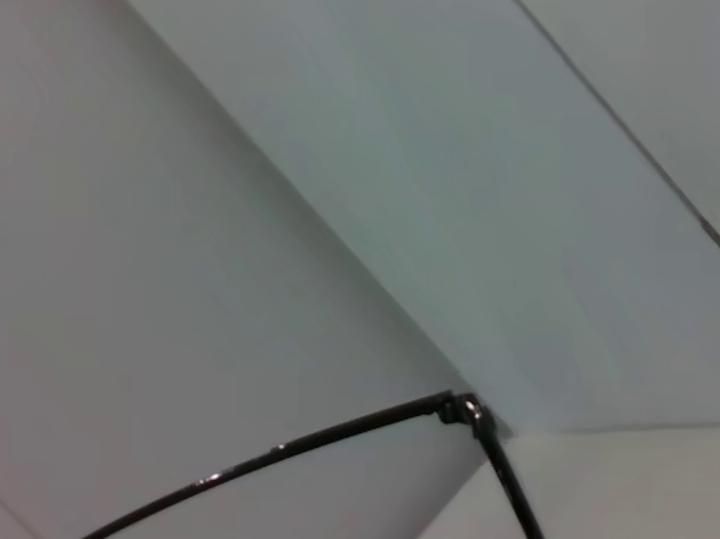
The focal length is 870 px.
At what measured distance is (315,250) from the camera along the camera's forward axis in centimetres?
82.6

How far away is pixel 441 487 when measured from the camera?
85.8cm

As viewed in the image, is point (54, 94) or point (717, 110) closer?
point (717, 110)

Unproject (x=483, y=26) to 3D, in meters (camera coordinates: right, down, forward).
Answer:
(0.068, -0.133, 0.479)

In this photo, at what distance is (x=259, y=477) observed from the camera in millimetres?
787

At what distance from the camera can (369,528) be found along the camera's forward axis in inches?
32.43

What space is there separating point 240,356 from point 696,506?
1.312ft

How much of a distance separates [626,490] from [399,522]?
0.263m

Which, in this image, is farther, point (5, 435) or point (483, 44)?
point (5, 435)

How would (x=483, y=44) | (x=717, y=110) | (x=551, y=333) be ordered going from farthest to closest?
1. (x=551, y=333)
2. (x=483, y=44)
3. (x=717, y=110)

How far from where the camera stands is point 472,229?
645 mm

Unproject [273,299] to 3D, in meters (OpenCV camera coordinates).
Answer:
(-0.079, 0.028, 0.805)

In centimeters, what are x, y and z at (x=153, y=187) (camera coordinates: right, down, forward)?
(-17.9, -7.2, 77.1)

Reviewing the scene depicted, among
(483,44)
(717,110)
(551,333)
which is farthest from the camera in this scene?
(551,333)

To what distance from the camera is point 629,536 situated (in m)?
0.589

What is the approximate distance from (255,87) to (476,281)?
0.241m

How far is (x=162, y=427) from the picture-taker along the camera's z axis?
2.469ft

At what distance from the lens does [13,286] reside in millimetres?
714

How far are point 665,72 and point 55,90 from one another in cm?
52.6

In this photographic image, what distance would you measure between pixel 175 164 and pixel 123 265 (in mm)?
102

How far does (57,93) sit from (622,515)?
0.559m

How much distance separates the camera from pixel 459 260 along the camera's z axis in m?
0.697

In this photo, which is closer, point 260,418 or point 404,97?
point 404,97
